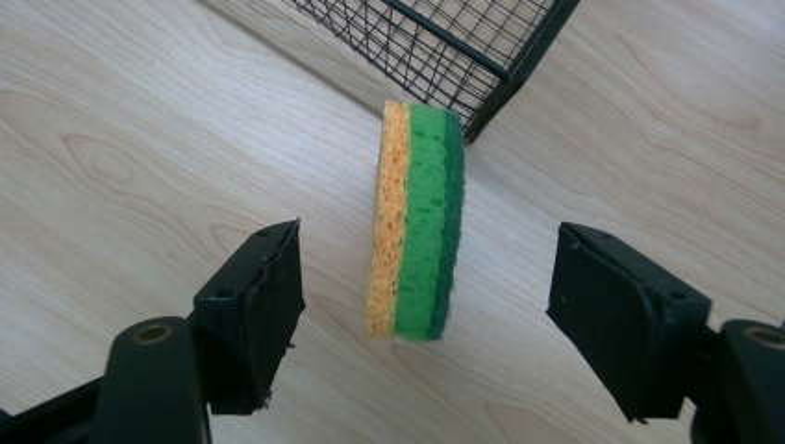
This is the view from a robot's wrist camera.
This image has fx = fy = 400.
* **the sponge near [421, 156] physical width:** 0.025 m
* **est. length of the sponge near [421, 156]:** 0.075 m
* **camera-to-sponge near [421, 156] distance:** 0.124 m
